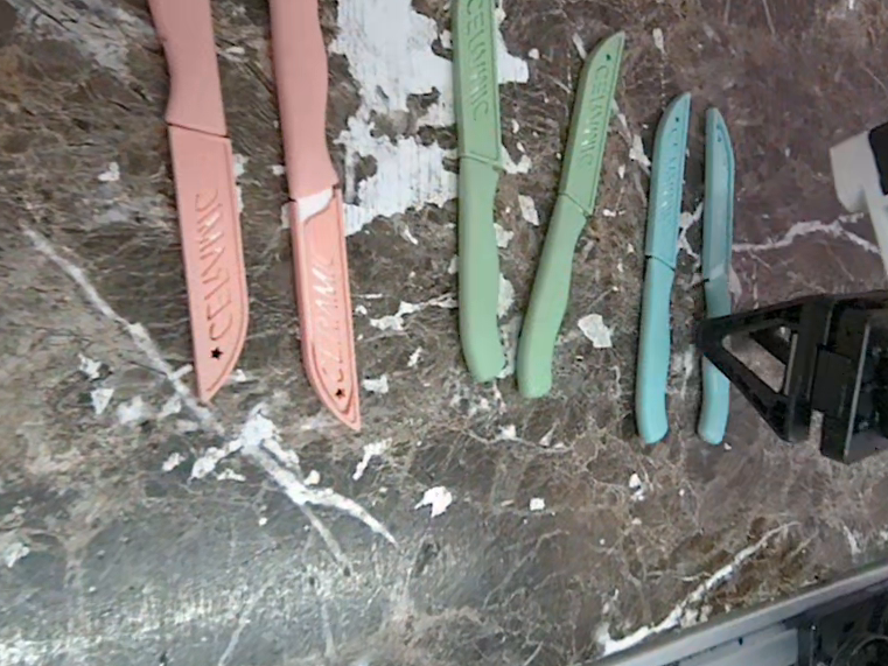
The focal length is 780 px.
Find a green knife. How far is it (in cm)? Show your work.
Position in the image: (600, 78)
Edges: (527, 397), (614, 32)
Apparent size = √((614 - 527)² + (397 - 32)²) = 375 px
Actual size ≈ 16.6 cm
Distance = focal length × actual size / apparent size = 780 × 16.6 / 375 = 34.5 cm
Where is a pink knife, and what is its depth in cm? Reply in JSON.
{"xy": [203, 166], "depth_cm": 26.1}
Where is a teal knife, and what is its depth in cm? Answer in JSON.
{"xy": [655, 350], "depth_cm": 39.4}
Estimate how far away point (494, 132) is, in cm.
33.1
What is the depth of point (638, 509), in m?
0.404
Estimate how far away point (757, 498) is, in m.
0.467
